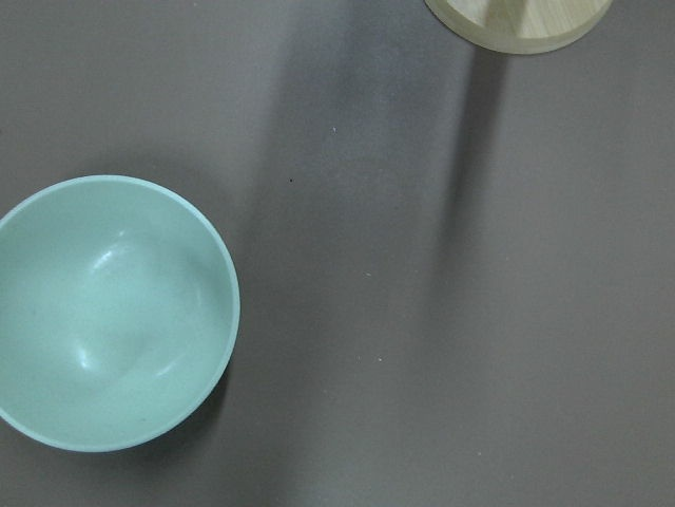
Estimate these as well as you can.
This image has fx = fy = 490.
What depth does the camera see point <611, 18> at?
Its depth is about 338 millimeters.
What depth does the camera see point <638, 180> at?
Its depth is about 326 millimeters.
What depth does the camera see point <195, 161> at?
Its depth is about 309 millimeters.
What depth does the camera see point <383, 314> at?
Its depth is about 305 millimeters.
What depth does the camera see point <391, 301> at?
Its depth is about 306 millimeters.
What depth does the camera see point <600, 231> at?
Its depth is about 320 millimeters.
